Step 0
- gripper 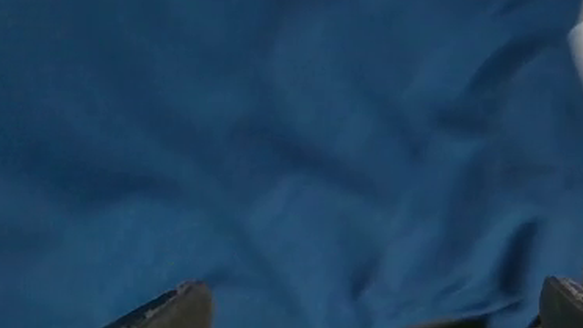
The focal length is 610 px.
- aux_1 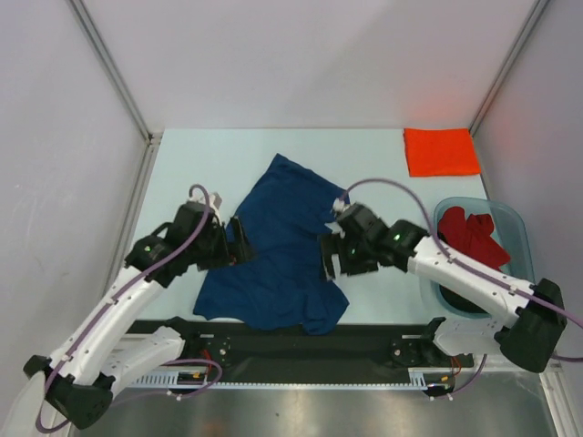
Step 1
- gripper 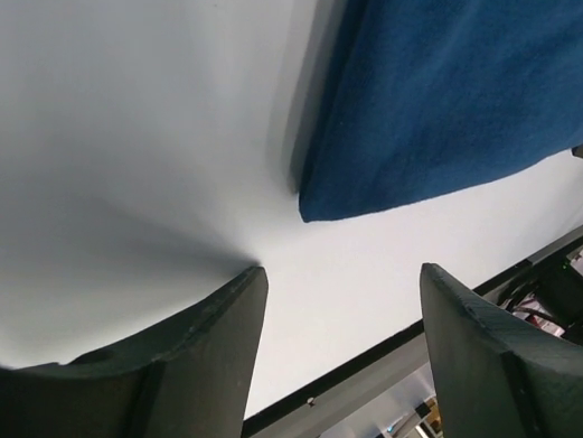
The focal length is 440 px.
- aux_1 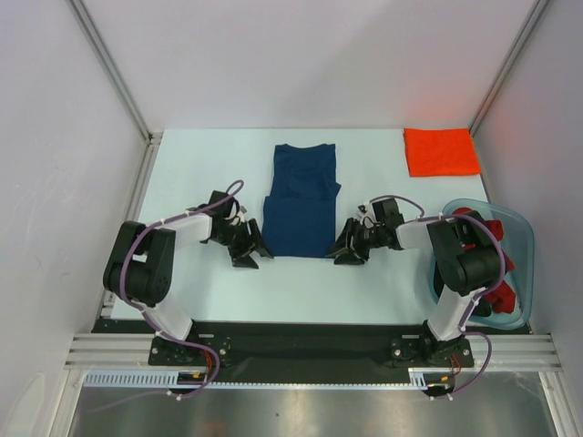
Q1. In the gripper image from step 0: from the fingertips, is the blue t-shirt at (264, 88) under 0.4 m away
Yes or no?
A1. yes

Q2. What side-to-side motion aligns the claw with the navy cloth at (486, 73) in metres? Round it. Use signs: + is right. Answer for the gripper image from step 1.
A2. +0.05

